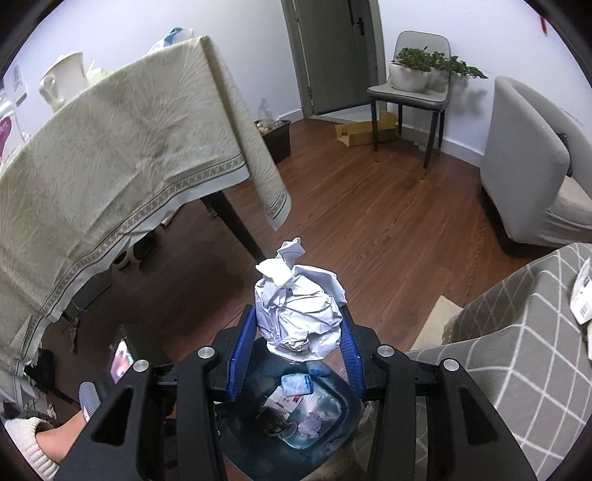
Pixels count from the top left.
the camera and the spot at (223, 369) more than 5.3 cm apart? Write 1 for yes and 0 for no. 1
Find the distance between the spot at (242, 367) and the camera. (in cm) roughly 8.1 cm
The spot at (403, 372) is how far from the camera? (in cm) roughly 6.5 cm
Give me the range from the camera to the spot at (384, 376). (in cm) roughly 6.8 cm
Distance of the spot at (421, 244) from the lens? (in cm) roughly 77.6 cm
For the log: distance between the spot at (242, 367) and the spot at (421, 244)? (in cm) roughly 86.1 cm
